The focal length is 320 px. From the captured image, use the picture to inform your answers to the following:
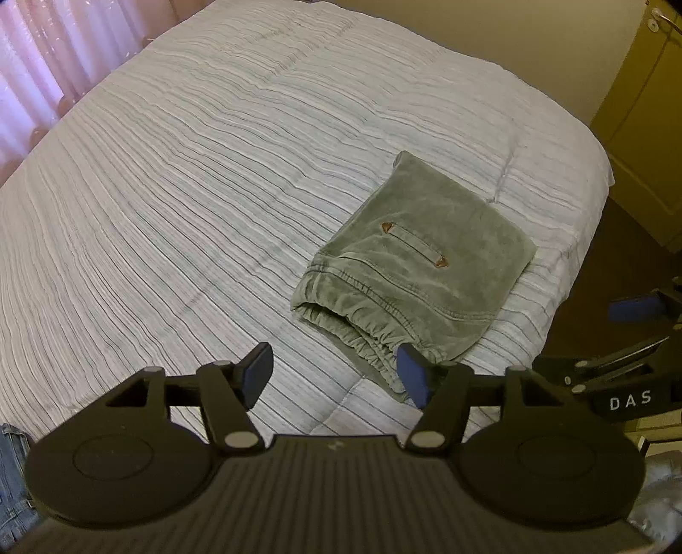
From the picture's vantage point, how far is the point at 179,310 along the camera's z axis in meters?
0.395

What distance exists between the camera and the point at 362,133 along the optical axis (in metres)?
0.497

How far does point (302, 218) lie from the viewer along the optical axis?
43.6cm

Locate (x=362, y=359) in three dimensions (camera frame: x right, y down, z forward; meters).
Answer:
(0.022, 0.085, 0.337)

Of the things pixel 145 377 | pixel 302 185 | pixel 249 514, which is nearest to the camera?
pixel 249 514

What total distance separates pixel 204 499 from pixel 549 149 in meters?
0.678

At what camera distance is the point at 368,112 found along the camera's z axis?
0.519 meters

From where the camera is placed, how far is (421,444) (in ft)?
0.198

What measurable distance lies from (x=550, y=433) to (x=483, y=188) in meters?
0.463

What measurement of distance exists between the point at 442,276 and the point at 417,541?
1.134 ft

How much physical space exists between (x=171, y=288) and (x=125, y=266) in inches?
4.42

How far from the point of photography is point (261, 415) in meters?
0.334

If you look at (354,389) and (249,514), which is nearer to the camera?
(249,514)

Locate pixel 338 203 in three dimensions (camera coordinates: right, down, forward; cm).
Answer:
(-0.5, -10.9, 44.0)

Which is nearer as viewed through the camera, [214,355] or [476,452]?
[476,452]

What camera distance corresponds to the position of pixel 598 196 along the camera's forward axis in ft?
1.413

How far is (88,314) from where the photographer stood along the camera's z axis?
1.311 feet

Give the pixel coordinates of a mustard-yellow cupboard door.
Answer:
[640, 107]
